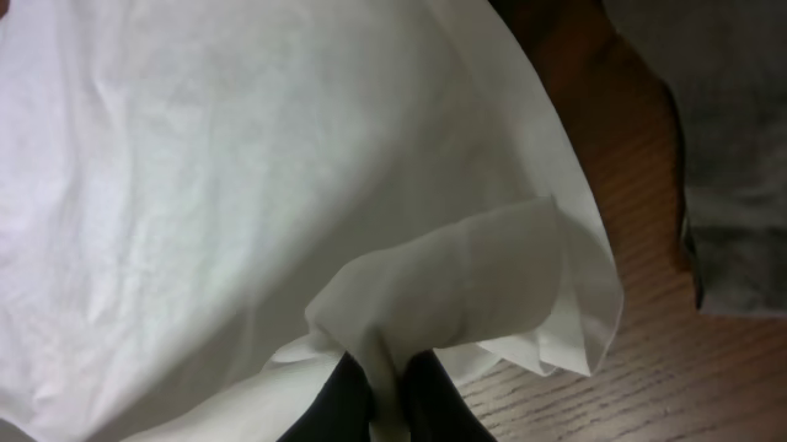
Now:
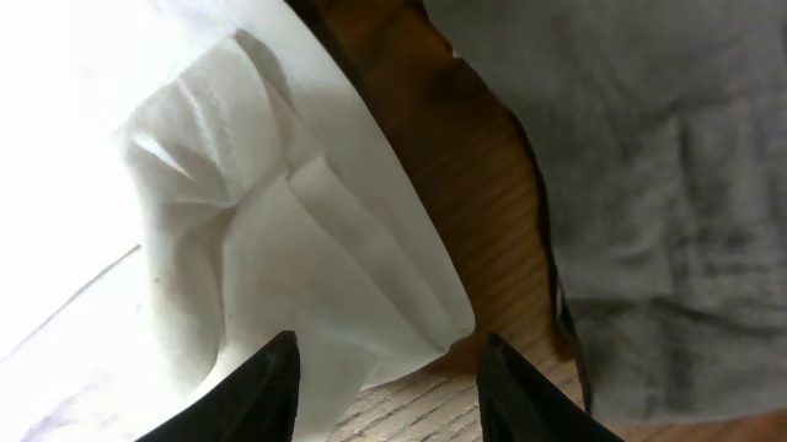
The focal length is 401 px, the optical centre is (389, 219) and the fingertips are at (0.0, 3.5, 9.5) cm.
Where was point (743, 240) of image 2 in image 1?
out of view
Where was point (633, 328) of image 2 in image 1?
[747, 250]
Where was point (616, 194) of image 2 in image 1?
[749, 149]
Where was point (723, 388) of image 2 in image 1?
out of view
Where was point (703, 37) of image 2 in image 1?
out of view
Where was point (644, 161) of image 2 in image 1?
[779, 126]
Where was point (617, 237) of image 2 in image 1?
[744, 182]
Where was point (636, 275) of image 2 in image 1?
[756, 211]
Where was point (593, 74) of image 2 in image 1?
[744, 61]
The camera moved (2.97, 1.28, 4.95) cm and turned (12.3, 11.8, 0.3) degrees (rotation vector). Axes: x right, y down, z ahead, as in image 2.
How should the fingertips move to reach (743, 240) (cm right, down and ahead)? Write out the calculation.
Match in image 1: out of view, so can't triangulate
Estimated depth ~ 8.8 cm
Right of the camera = (x - centre x) * depth / focal length = (743 - 389) * 8.8 / 401 = 7.8 cm
Down from the camera = (y - centre y) * depth / focal length = (240 - 219) * 8.8 / 401 = 0.5 cm
Offset = (right, down, depth) - fingertips = (7.8, 0.5, 8.8) - (0.0, 3.5, 9.5) = (7.8, -3.0, -0.7) cm
Between the fingers? no
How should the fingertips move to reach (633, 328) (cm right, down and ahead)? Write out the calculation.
Match in image 1: (747, 250)
Lens distortion: small
Without the rotation = (747, 250) rotated by (-12.3, -11.8, -0.3) degrees = (630, 327)
Parallax in x = 630 - 633 = -3 px, too small to triangulate
Estimated depth ~ 9.7 cm
Right of the camera = (x - centre x) * depth / focal length = (633 - 389) * 9.7 / 401 = 5.9 cm
Down from the camera = (y - centre y) * depth / focal length = (328 - 219) * 9.7 / 401 = 2.6 cm
Offset = (right, down, depth) - fingertips = (5.9, 2.6, 9.7) - (0.0, 3.5, 9.5) = (5.9, -0.9, 0.2) cm
Between the fingers? no
